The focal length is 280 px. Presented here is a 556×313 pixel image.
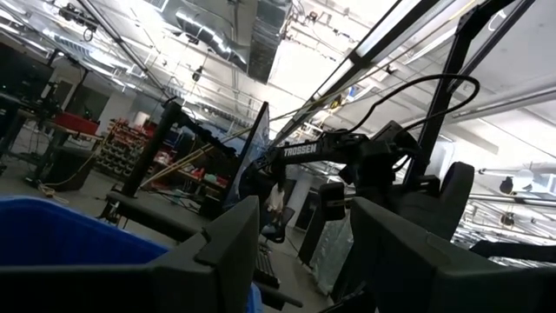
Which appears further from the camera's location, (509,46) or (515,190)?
(515,190)

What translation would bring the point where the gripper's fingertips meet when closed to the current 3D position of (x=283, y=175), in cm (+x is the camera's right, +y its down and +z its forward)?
(-0.2, 2.3, 61.7)

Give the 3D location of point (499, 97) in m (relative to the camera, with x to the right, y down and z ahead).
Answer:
(2.107, -0.584, 2.670)

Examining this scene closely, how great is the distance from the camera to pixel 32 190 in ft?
9.514

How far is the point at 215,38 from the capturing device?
3376 millimetres

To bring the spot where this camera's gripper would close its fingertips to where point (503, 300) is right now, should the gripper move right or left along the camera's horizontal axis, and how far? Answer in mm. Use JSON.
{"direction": "right", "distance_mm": 24}

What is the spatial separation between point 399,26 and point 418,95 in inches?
76.75

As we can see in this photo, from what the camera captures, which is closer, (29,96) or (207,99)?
(29,96)

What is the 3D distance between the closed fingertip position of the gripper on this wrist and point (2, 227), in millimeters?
498

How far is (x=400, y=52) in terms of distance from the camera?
273.4cm

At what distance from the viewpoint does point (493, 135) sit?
353.9 cm

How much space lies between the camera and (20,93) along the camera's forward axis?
3.208 m

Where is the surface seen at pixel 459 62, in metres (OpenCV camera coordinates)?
(0.438, -0.237, 0.683)

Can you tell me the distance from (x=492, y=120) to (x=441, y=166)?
0.805 metres

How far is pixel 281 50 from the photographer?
11.156 ft

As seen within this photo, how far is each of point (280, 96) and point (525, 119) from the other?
3.171 m

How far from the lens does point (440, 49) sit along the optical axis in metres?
2.507

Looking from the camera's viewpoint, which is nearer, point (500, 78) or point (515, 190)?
point (500, 78)

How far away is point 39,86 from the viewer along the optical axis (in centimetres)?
333.1

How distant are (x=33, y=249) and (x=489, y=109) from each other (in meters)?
3.468

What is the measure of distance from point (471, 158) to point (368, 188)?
4.247m

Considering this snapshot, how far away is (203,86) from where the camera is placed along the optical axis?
489.6cm

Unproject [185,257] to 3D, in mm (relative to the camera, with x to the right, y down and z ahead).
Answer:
(-21, 21, 60)

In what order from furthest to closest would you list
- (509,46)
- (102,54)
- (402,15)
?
(102,54) > (509,46) > (402,15)

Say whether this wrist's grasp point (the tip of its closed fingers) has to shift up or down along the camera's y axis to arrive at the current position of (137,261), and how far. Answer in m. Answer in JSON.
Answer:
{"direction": "down", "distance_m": 0.146}

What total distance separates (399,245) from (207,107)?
5.225 meters

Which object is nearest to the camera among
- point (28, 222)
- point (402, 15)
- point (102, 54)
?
point (28, 222)
